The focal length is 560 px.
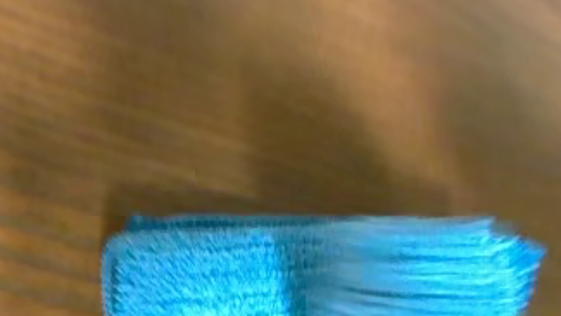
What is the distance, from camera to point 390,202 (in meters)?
0.259

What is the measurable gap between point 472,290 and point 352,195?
0.314 feet

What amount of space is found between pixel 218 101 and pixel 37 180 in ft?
0.250

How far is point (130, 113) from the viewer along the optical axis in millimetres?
199

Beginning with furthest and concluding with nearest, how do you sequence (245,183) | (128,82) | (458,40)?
1. (458,40)
2. (245,183)
3. (128,82)

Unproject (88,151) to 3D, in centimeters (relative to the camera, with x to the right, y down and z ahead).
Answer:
(-6.7, -0.2, 18.9)

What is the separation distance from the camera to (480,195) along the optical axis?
291mm

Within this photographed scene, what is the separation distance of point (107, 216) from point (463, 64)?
0.198 m

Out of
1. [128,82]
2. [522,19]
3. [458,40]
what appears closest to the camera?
[128,82]

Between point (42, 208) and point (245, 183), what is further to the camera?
point (245, 183)

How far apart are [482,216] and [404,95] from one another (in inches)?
2.84

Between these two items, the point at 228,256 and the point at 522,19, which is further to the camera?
the point at 522,19

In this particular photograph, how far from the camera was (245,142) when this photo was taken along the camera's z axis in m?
0.223

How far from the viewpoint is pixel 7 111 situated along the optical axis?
0.575 ft

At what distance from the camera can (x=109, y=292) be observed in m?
0.174

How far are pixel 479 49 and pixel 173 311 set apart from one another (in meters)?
0.218

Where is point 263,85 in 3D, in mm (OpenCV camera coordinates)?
(-8, -30, 232)

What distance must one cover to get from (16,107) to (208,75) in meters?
0.074

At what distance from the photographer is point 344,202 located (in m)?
0.245

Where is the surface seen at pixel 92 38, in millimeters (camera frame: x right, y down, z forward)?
(-68, -43, 195)

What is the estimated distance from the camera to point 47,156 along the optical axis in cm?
18.0

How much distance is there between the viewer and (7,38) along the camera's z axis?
17.9 cm

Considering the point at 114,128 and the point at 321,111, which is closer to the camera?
the point at 114,128
